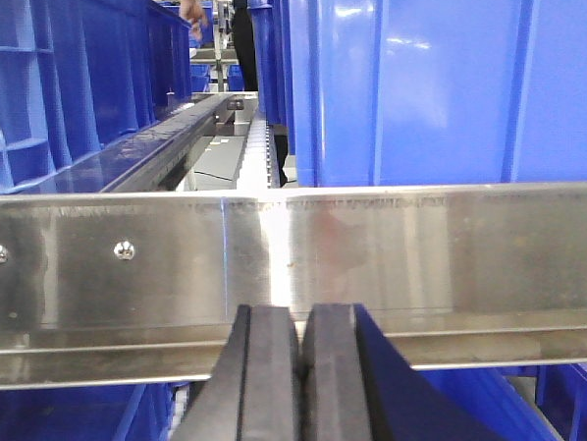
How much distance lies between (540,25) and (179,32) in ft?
2.453

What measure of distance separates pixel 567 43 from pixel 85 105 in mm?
324

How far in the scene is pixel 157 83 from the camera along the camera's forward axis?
2.168ft

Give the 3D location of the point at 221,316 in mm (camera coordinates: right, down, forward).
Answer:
(-36, 49, 251)

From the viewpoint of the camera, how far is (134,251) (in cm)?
23.4

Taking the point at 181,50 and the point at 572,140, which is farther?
the point at 181,50

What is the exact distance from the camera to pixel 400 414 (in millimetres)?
76

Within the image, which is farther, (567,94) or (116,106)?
(116,106)

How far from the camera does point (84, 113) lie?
376 mm

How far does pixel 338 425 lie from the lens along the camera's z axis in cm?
8.0

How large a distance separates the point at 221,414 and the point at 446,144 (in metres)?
0.196

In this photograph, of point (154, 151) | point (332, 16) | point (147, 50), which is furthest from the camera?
point (147, 50)

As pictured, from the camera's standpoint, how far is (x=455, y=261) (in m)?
0.249

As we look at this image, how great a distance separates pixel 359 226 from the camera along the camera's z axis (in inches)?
9.43

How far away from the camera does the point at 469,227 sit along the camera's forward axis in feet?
0.801

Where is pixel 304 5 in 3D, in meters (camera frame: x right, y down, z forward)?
(0.006, -0.108, 0.244)

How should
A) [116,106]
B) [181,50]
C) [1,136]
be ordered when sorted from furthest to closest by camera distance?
[181,50] > [116,106] > [1,136]

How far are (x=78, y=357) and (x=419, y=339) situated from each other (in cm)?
17.9

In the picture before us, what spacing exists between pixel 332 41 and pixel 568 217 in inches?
5.79

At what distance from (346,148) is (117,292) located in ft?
0.431

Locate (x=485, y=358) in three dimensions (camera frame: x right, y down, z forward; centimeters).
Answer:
(10.7, 7.7, 27.6)

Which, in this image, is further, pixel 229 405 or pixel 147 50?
pixel 147 50

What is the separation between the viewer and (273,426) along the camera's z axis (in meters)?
0.078
